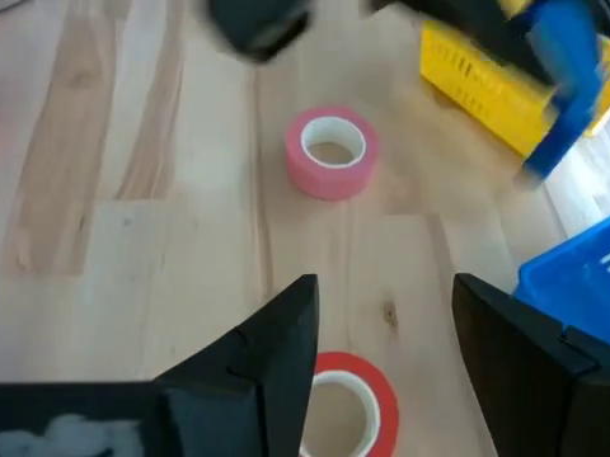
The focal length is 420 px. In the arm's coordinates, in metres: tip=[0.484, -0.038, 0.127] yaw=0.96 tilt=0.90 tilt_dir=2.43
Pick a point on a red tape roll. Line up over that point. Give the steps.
Red tape roll: pixel (348, 405)
Going straight down, the gripper lands at: (349, 378)
Gap right in the image ~ 0.003 m
Gap up in the image ~ -0.009 m
Image right, in the arm's axes = (cos(yaw), sin(yaw)) = (cos(0.96), sin(0.96)) = (0.574, 0.819)
Image up, in the arm's axes = (-sin(yaw), cos(yaw)) = (-0.819, 0.574)
Move = gap right * image right + gap up * image up = 0.003 * (0.574, 0.819) + (-0.009) * (-0.819, 0.574) = (0.009, -0.003) m
New position = tip + move = (0.484, -0.038) + (0.009, -0.003) = (0.493, -0.041) m
Distance to move = sqrt(0.009**2 + (-0.003)**2) = 0.009 m
Lined up to begin with (within 0.02 m)? 0.009 < 0.02, so yes
